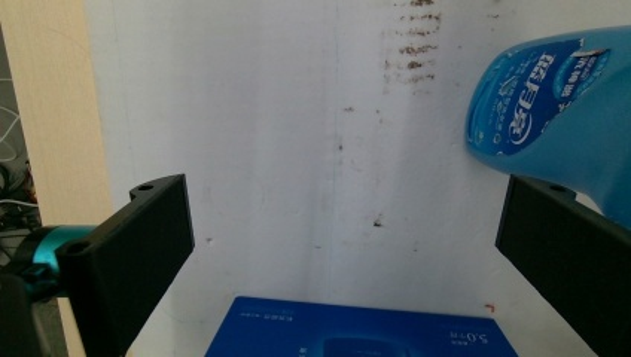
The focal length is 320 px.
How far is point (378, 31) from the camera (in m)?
0.247
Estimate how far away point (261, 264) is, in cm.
30.4
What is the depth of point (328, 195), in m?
0.282
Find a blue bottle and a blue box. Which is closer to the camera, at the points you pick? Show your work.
Blue bottle: at (548, 130), depth ≈ 16.1 cm
Blue box: at (270, 327), depth ≈ 27.3 cm
Compare the depths: 16.1 < 27.3
Closer: blue bottle
